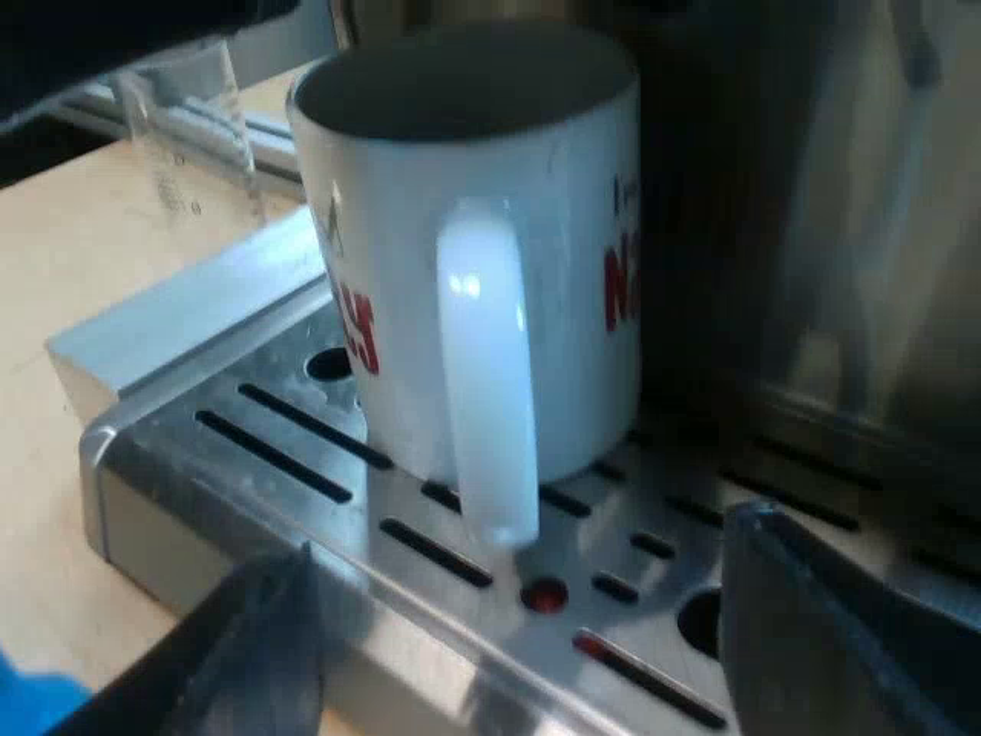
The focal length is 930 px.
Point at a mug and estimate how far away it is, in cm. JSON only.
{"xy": [468, 152], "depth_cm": 18.4}
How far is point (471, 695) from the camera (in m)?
0.199
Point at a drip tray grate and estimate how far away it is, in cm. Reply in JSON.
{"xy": [584, 632], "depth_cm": 20.5}
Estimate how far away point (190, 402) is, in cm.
28.6
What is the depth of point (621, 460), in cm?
24.8
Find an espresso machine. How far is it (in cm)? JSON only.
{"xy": [813, 141], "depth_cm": 21.5}
